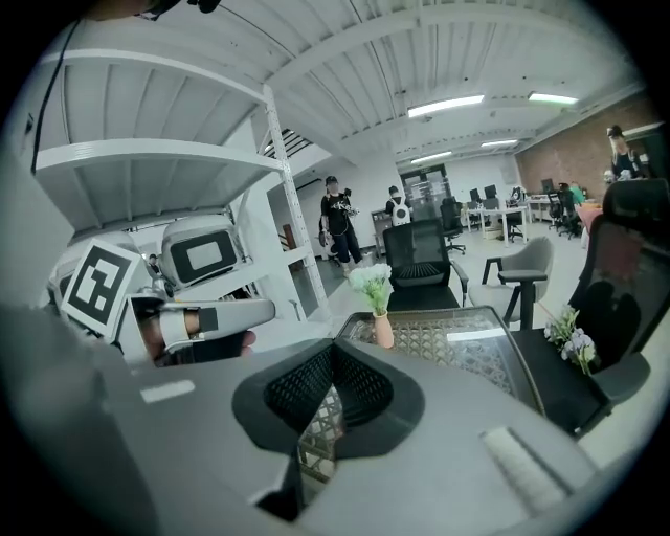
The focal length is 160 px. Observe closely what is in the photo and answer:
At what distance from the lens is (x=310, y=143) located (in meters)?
3.236

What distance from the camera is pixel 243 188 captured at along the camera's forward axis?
76.9 centimetres

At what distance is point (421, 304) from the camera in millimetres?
1004

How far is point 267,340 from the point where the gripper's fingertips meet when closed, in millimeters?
836

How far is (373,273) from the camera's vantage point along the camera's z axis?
466 mm

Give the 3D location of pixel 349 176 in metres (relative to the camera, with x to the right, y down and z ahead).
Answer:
(0.369, -2.481, 4.206)

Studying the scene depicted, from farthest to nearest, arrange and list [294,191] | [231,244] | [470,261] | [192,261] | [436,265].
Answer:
[470,261] > [436,265] > [294,191] > [231,244] > [192,261]

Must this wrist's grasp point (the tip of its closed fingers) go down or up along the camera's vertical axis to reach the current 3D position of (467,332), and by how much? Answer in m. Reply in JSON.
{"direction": "down", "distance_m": 0.181}

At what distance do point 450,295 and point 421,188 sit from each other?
4.924 metres

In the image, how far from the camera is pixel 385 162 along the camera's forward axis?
12.393ft

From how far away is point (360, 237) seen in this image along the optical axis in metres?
4.516

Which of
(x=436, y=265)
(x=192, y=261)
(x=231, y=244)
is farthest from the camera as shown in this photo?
(x=436, y=265)

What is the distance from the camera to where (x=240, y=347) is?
0.137 meters

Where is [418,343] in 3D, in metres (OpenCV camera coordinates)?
(0.274, 0.272, 0.462)

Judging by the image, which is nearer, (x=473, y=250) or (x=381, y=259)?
(x=473, y=250)

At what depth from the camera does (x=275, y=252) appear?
112.6cm

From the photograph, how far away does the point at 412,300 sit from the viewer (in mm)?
1083

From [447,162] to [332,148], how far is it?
402.0 cm

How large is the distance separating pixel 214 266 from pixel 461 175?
627.9 centimetres

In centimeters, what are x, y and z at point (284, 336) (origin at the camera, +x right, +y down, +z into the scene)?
(-27.9, 39.7, 78.4)

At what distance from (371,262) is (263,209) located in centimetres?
293.3

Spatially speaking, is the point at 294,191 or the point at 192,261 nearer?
the point at 192,261

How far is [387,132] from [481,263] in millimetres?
3236

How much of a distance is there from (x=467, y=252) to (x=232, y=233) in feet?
12.326

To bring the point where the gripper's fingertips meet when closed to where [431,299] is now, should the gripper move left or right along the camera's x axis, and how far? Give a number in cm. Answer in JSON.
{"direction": "right", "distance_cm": 68.3}

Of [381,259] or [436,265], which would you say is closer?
[436,265]

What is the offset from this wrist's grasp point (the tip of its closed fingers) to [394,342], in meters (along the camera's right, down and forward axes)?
(0.211, 0.229, 0.399)
